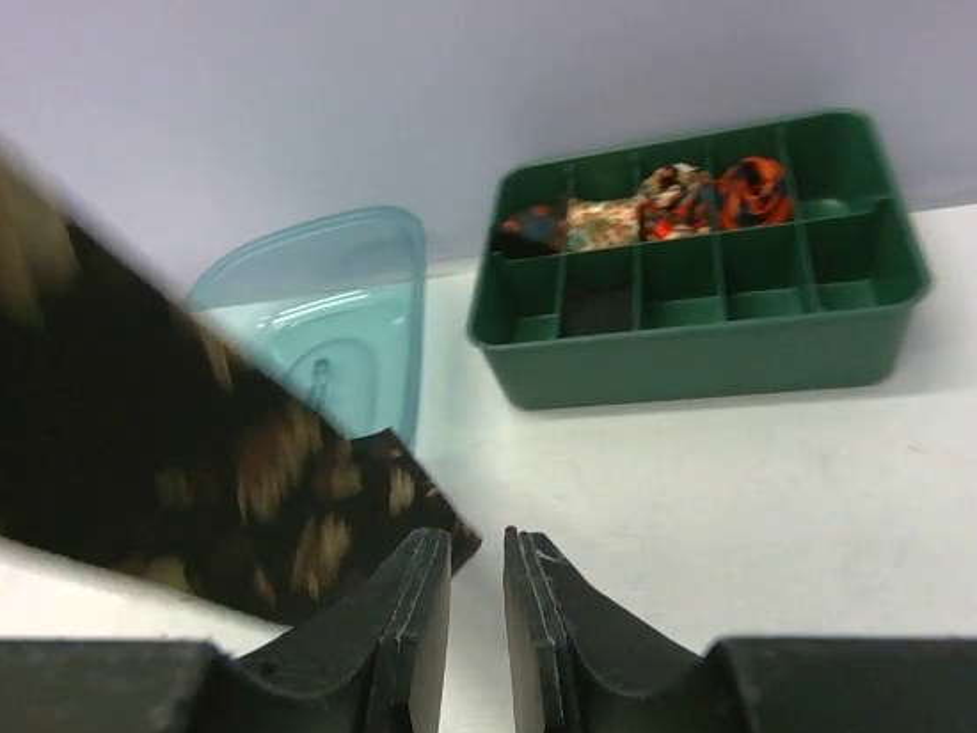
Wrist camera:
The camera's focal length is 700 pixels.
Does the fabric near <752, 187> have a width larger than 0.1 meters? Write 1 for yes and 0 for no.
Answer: 0
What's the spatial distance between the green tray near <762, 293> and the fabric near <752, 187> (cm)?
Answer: 8.9 centimeters
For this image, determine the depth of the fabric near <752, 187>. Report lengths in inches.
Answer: 22.3 inches
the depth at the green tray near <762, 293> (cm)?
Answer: 55.8 centimeters
